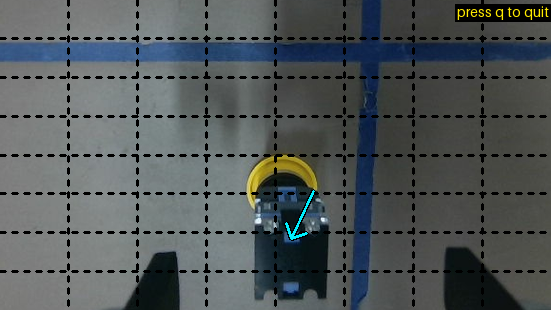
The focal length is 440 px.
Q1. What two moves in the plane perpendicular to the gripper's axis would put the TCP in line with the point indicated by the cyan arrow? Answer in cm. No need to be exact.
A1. The move is 1 cm left and 1 cm up.

